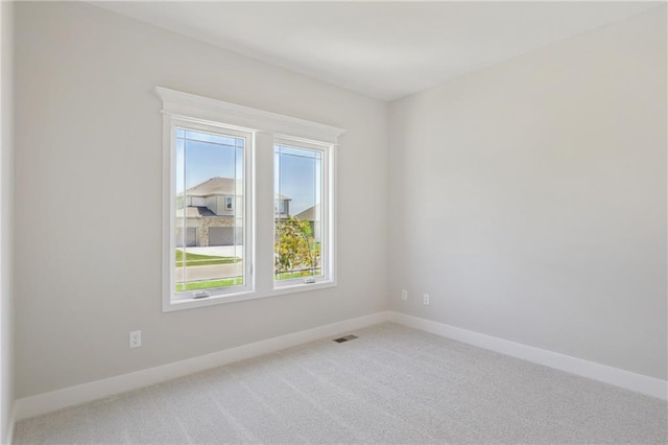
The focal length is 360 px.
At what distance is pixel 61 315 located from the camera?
7.89ft

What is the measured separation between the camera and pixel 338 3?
99.3 inches

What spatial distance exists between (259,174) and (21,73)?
1.77 metres

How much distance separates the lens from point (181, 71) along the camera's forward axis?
9.59 ft

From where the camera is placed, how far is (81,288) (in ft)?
8.13

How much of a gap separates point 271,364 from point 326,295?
39.9 inches

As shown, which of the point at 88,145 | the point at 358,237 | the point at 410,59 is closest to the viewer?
the point at 88,145

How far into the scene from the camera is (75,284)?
2455 mm

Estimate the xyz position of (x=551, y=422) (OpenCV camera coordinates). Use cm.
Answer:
(133, 123, 221)

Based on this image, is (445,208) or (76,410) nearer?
(76,410)

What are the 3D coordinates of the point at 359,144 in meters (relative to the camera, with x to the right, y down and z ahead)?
(0.30, -0.92, 4.25)

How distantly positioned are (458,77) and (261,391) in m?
3.49

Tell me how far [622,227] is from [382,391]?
7.14 feet

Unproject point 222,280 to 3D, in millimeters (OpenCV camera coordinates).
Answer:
(-1003, 523, 3260)

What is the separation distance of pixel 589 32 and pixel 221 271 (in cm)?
363

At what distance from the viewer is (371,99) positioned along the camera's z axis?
172 inches

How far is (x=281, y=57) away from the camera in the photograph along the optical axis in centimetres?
335

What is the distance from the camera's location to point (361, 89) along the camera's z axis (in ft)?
13.5

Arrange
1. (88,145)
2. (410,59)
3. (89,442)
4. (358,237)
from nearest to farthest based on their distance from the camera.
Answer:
(89,442)
(88,145)
(410,59)
(358,237)

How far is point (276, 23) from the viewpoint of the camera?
109 inches

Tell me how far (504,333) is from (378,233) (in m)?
1.75

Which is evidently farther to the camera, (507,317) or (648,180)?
(507,317)

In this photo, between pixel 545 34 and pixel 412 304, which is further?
pixel 412 304
